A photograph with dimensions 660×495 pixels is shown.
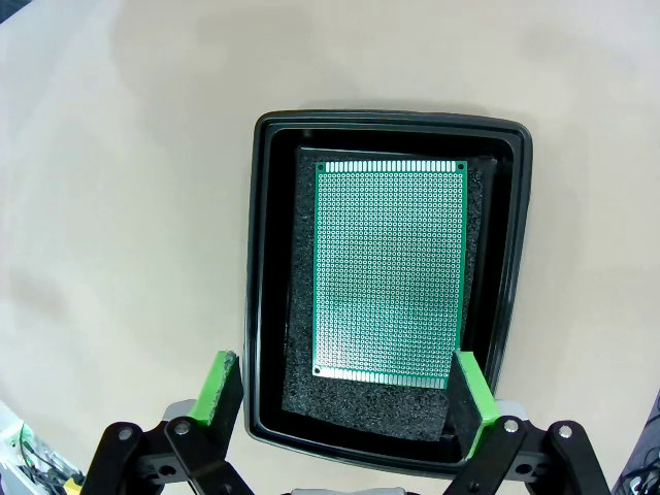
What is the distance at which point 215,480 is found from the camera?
7.5 centimetres

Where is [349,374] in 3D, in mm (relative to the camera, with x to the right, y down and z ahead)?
(10, 68, 205)

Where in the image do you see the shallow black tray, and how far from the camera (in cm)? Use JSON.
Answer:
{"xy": [258, 310], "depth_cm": 19.8}

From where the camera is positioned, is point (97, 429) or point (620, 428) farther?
point (97, 429)

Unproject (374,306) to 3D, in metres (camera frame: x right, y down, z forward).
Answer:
(0.023, 0.027, 0.198)

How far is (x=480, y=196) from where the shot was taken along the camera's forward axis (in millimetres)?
177

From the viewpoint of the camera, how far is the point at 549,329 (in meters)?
0.183

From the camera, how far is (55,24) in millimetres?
280

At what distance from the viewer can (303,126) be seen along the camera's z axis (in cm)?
18.1

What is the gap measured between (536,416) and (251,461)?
20.3cm

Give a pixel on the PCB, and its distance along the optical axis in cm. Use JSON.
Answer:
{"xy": [390, 270], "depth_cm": 19.4}

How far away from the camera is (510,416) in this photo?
0.092m

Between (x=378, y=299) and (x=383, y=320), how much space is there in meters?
0.012

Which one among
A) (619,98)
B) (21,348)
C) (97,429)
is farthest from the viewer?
(21,348)

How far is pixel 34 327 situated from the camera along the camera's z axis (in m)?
0.319

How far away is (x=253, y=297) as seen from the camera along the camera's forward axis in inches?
7.76

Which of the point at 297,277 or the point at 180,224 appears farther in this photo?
the point at 180,224

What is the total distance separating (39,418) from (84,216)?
1.015 ft

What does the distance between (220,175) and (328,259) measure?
9.3 centimetres
